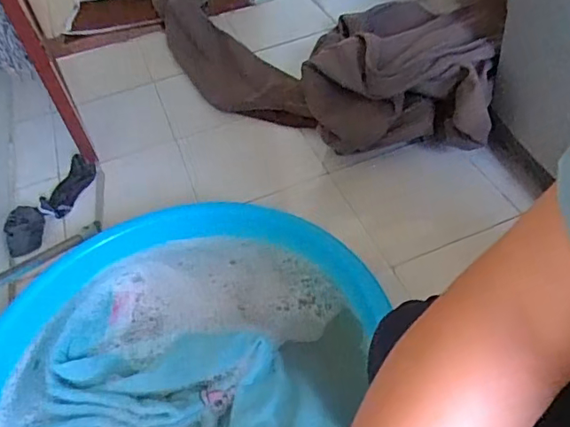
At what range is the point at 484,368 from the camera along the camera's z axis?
29.6 cm

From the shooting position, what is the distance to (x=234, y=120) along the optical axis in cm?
137.5

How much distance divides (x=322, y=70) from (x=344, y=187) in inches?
10.30

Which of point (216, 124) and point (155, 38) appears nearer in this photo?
point (216, 124)

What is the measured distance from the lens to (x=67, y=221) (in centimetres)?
117.2

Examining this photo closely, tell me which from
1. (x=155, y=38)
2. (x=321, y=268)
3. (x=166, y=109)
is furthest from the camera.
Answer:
(x=155, y=38)

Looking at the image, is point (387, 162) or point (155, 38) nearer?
point (387, 162)

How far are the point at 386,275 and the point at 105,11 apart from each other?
4.801ft

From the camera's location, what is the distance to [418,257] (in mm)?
1006

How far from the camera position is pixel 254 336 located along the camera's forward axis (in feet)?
2.561

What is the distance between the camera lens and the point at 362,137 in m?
1.142

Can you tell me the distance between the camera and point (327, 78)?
3.575 feet

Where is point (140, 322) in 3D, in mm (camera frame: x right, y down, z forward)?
(-228, 173, 831)

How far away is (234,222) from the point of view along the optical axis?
0.911 m

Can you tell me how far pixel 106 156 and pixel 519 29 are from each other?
94.1 centimetres

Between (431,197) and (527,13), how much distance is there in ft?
1.319

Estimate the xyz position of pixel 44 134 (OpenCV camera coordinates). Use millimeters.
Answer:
(-616, -204, 1357)

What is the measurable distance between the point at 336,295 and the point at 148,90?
838 mm

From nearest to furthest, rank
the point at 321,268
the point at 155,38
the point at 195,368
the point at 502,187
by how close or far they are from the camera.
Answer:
the point at 195,368 → the point at 321,268 → the point at 502,187 → the point at 155,38

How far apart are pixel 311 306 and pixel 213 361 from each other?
0.171m

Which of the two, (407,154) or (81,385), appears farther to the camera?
(407,154)

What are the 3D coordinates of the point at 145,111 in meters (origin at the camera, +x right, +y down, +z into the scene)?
(-0.344, -0.253, 1.303)

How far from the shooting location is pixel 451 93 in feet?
3.548
